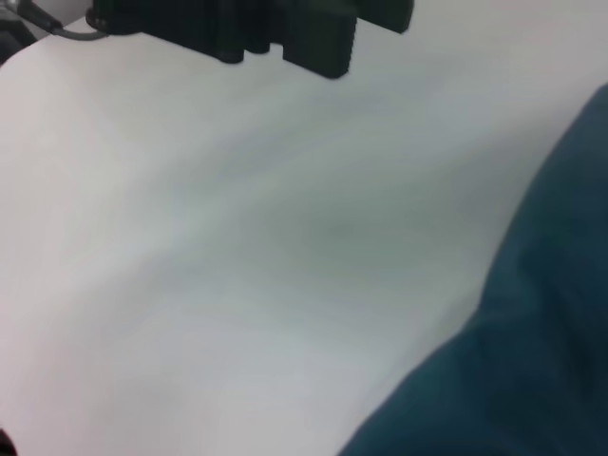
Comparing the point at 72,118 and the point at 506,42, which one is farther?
the point at 72,118

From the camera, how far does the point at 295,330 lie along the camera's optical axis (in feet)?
0.93

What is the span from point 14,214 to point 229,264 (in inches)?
7.74

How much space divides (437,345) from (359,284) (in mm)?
51

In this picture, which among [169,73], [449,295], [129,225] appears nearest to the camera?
[449,295]

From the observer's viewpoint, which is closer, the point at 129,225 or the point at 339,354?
the point at 339,354

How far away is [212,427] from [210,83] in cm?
26.8

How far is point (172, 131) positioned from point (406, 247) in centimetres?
21.2

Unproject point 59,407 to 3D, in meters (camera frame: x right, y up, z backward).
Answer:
(-0.132, -0.093, -0.305)

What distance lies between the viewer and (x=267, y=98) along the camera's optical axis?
40.4 cm

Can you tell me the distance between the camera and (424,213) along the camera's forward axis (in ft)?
0.98

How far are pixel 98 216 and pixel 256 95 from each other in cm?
13.7

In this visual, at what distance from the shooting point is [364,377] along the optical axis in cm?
25.7

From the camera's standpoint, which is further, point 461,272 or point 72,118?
point 72,118

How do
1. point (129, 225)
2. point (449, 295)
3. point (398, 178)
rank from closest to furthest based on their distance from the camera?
point (449, 295), point (398, 178), point (129, 225)

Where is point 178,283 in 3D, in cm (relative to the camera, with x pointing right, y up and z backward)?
(-7.6, -3.0, -33.0)

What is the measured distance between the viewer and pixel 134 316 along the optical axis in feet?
1.07

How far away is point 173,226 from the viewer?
14.14 inches

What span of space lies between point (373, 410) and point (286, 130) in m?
0.20

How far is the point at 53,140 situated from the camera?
1.519ft

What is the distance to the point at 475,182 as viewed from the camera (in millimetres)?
300

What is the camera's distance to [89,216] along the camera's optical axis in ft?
1.29

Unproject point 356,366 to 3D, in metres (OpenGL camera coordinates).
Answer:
(0.021, -0.062, -0.262)
